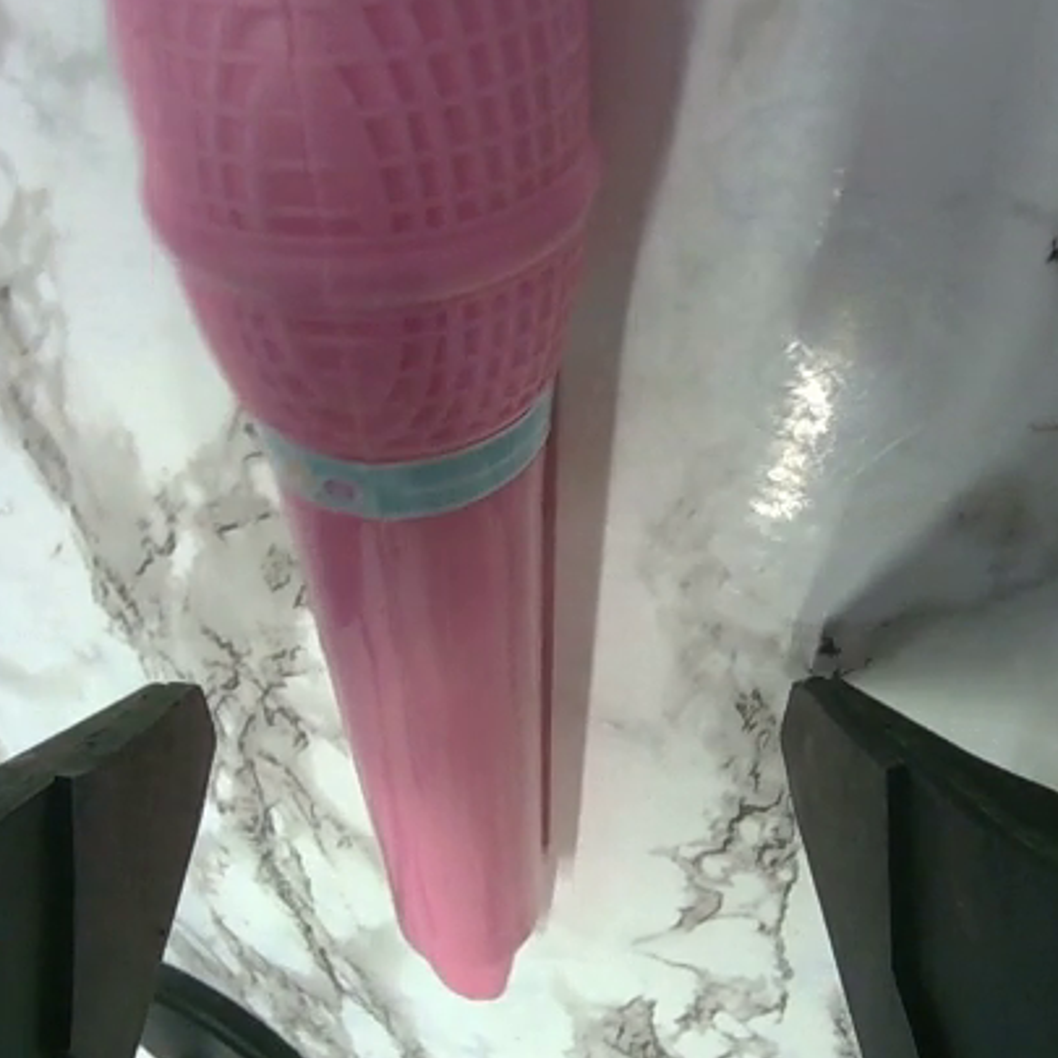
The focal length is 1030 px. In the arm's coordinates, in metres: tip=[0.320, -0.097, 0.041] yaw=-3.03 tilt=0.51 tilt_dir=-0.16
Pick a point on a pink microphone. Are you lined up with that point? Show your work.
Pink microphone: pixel (364, 105)
Going straight down, the gripper lands at: (495, 705)
Gap right in the image ≈ -0.002 m
Gap up in the image ≈ 0.086 m
Image right, in the arm's axes = (cos(yaw), sin(yaw)) = (cos(-3.03), sin(-3.03)) = (-0.994, -0.111)
Image up, in the arm's axes = (-sin(yaw), cos(yaw)) = (0.111, -0.994)
Move = gap right × image right + gap up × image up = -0.002 × (-0.994, -0.111) + 0.086 × (0.111, -0.994) = (0.012, -0.085) m
Target = tip + move = (0.320, -0.097) + (0.012, -0.085) = (0.332, -0.182) m
Length of the move = √(0.012² + (-0.085)²) = 0.086 m
Lined up (within 0.02 m)? 0.086 ≥ 0.02, so no
